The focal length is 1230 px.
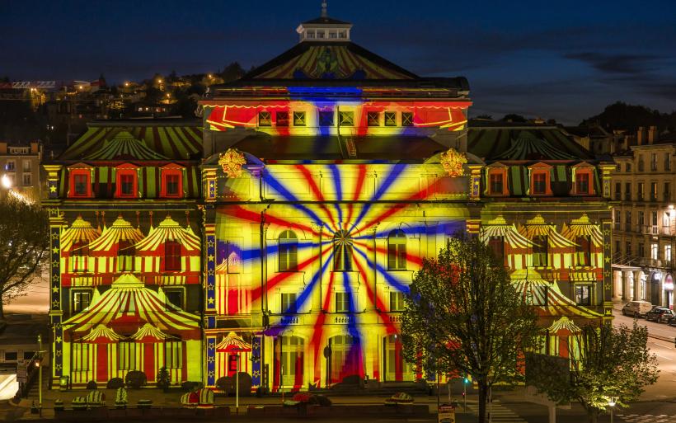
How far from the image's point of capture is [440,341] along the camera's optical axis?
7781 centimetres

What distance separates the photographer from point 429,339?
3073 inches

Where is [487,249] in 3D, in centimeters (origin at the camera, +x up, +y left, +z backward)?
(-247, -975, -7988)

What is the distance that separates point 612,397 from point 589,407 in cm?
174

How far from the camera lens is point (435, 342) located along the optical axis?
256 ft

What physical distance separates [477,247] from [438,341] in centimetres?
680

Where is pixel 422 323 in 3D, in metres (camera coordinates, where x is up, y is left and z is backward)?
(-7.15, -5.39, -78.12)

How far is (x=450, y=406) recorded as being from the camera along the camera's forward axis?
7181cm

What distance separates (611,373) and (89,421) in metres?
33.5

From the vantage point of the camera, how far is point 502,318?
7669 cm

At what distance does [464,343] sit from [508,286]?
187 inches

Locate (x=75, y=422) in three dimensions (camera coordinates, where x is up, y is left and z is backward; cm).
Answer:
(-1366, 1699, -7931)

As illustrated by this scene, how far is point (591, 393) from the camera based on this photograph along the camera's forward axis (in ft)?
234

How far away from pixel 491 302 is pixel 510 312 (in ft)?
4.42

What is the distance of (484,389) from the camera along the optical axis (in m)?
75.8

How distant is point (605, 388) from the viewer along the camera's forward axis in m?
70.9

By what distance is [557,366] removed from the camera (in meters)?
73.2

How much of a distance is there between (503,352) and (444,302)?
516 cm
